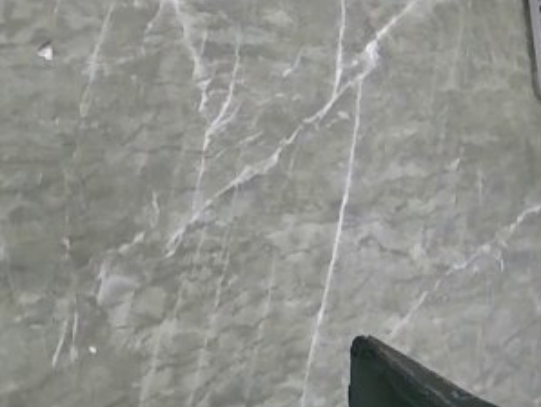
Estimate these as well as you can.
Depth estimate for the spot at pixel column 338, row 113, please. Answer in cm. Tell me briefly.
The spot at pixel column 338, row 113 lies at roughly 48.5 cm from the camera.
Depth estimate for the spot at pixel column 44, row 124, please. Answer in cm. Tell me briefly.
The spot at pixel column 44, row 124 lies at roughly 36.4 cm from the camera.
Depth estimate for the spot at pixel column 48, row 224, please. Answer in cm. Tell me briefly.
The spot at pixel column 48, row 224 lies at roughly 35.6 cm from the camera.
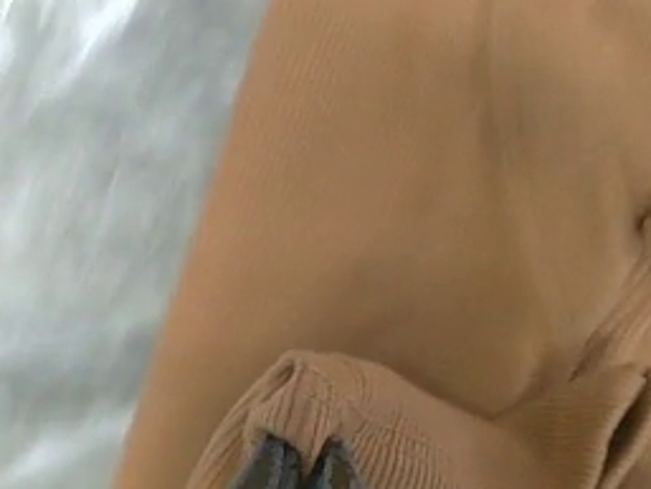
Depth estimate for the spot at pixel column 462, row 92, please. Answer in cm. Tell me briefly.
The spot at pixel column 462, row 92 lies at roughly 21.1 cm from the camera.
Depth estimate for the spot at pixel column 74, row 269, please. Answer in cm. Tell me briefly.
The spot at pixel column 74, row 269 lies at roughly 20.3 cm from the camera.
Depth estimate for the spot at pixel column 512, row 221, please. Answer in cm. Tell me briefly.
The spot at pixel column 512, row 221 lies at roughly 21.8 cm from the camera.
